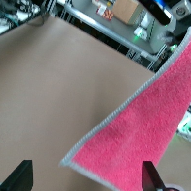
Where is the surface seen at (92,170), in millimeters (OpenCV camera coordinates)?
(-3, 67, 167)

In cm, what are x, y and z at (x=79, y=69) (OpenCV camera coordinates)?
(-8.1, -13.7, 97.9)

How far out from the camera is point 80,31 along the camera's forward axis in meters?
1.467

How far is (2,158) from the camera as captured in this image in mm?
444

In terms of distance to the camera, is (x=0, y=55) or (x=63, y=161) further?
(x=0, y=55)

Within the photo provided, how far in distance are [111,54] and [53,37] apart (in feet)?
1.559

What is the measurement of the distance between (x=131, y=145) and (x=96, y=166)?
0.037 m

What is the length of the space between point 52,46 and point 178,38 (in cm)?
89.8

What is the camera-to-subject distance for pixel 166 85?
16.5 centimetres

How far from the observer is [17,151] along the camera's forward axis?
18.64 inches

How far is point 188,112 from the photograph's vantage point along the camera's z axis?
1.021 metres

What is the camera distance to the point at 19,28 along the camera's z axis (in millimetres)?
984

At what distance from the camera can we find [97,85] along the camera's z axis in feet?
3.077

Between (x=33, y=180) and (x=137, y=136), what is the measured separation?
9.8 centimetres

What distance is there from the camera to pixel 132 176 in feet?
0.583

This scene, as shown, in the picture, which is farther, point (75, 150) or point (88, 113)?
point (88, 113)

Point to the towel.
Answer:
(156, 112)

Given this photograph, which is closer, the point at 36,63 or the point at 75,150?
the point at 75,150
